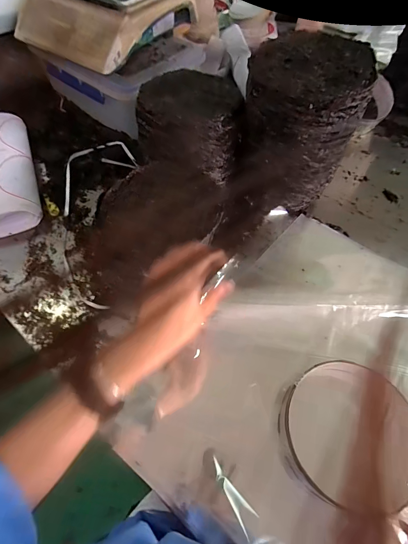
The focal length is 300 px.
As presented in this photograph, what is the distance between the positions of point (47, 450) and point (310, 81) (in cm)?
61.6

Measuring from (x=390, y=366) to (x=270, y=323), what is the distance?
214 millimetres

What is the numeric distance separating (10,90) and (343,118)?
890 millimetres

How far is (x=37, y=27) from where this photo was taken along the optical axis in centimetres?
70.9

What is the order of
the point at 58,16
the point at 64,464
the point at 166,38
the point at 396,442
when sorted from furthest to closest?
the point at 166,38 → the point at 58,16 → the point at 396,442 → the point at 64,464

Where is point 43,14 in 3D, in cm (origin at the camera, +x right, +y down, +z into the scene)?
(-37.1, -59.6, 69.2)

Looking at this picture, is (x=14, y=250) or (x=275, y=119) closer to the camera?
(x=275, y=119)

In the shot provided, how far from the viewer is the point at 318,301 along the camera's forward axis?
54.3 cm

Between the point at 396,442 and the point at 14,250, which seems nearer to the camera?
the point at 396,442

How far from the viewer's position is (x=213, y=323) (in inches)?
22.70

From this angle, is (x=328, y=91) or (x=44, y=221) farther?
(x=44, y=221)

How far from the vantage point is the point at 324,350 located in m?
0.510

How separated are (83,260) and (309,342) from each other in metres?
0.460

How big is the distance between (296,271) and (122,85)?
0.562 meters

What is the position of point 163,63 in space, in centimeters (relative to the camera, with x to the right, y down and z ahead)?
(-9.8, -50.0, 71.9)

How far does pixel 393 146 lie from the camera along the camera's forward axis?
2.742ft

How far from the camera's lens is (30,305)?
21.82 inches

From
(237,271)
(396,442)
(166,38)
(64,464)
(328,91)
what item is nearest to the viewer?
(64,464)

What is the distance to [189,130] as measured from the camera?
53.2 centimetres

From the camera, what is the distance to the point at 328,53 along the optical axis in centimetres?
51.1

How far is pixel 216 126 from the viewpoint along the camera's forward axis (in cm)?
53.2

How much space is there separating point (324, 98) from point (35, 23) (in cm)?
71.2

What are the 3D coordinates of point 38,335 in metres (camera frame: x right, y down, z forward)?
(-0.290, 0.112, 0.526)
